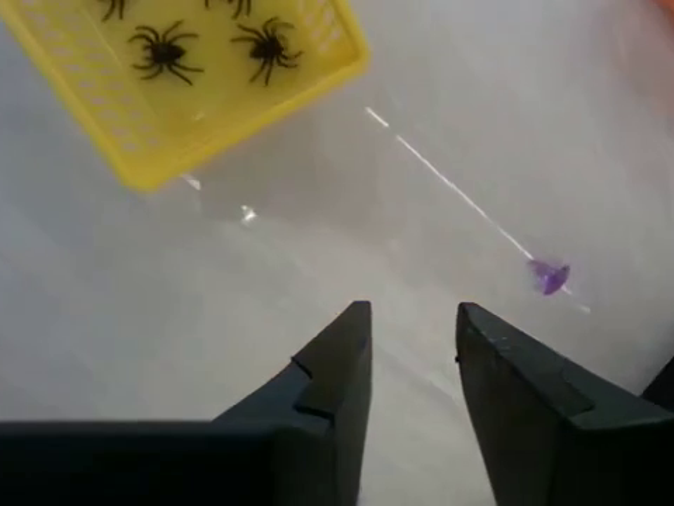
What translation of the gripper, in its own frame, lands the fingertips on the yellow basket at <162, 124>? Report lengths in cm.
left by 11.8 cm; up by 3.6 cm; forward by 13.4 cm

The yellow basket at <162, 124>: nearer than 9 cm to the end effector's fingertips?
no

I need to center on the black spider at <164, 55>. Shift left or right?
left

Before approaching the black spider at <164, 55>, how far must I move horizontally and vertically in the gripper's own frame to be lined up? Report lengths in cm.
left by 11.4 cm; up by 6.7 cm

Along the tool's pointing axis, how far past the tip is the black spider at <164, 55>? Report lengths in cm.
around 14.1 cm

